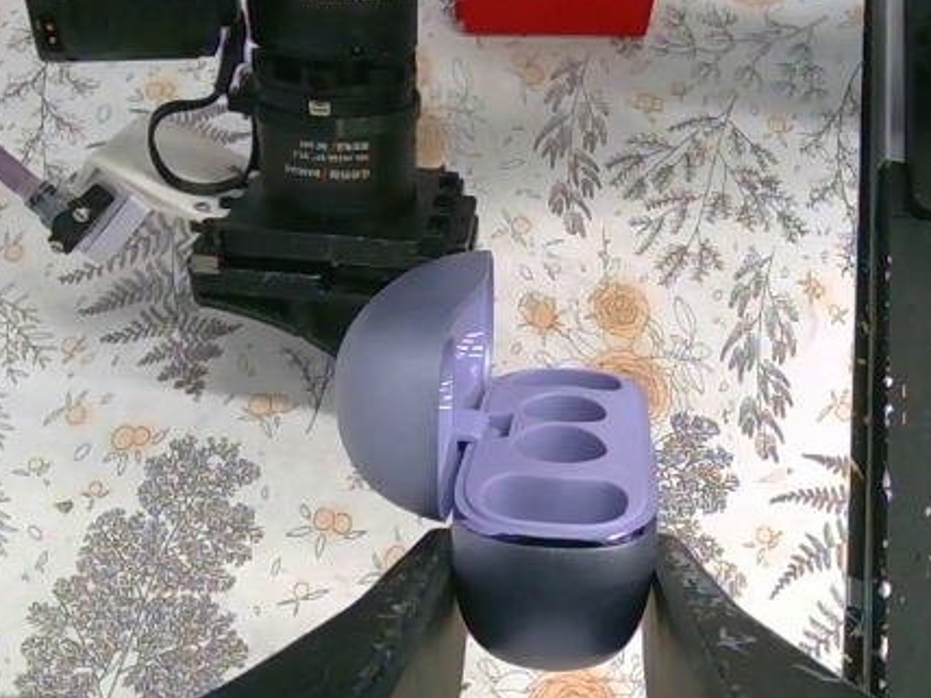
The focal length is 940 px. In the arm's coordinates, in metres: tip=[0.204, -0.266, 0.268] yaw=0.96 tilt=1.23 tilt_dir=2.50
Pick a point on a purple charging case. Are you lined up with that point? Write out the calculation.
Purple charging case: at (512, 457)
Going straight down, the gripper lands at: (552, 553)
Gap right in the picture ≈ -0.007 m
Gap up in the picture ≈ 0.007 m
Picture right, in the arm's axes = (cos(yaw), sin(yaw)) = (cos(0.96), sin(0.96)) = (0.574, 0.819)
Picture up, in the arm's axes = (-sin(yaw), cos(yaw)) = (-0.819, 0.574)
Move = gap right * picture right + gap up * picture up = -0.007 * (0.574, 0.819) + 0.007 * (-0.819, 0.574) = (-0.010, -0.002) m
New position = tip + move = (0.204, -0.266) + (-0.010, -0.002) = (0.194, -0.268) m
Distance to move = sqrt((-0.010)^2 + (-0.002)^2) = 0.010 m
Lined up (within 0.02 m)? 0.010 < 0.02, so yes
